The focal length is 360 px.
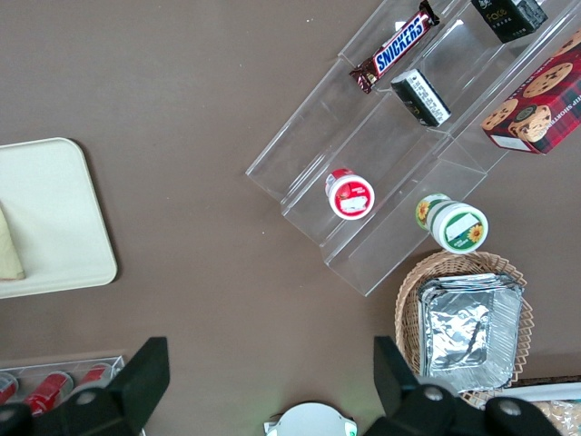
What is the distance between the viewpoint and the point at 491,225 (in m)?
0.635

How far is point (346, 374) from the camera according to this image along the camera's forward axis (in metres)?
0.715

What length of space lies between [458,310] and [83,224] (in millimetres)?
643

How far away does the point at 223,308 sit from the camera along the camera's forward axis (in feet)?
2.178

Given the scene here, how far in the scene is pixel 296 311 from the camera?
0.669 metres

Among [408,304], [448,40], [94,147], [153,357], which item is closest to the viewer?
[153,357]

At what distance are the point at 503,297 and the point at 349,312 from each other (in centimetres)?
25.6

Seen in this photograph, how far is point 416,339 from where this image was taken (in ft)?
2.068

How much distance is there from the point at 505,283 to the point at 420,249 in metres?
0.141

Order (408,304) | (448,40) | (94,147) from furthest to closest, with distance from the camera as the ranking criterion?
(408,304), (94,147), (448,40)

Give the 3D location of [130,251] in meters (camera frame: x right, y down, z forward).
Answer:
(-0.288, 0.062, 0.628)

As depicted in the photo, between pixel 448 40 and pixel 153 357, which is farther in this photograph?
pixel 448 40

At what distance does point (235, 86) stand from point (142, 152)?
0.184 m

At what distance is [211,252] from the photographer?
0.633 meters

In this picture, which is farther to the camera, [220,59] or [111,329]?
[111,329]

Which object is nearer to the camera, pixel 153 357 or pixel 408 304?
pixel 153 357

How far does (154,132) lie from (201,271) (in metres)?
0.248

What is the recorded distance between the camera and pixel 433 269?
631 mm

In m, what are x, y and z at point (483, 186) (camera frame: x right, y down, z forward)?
(0.318, -0.049, 0.616)

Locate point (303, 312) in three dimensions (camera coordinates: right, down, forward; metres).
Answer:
(0.014, 0.180, 0.671)

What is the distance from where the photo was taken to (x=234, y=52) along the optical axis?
0.543 meters

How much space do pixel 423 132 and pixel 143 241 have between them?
50.5 centimetres

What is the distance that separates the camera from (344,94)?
0.562 metres
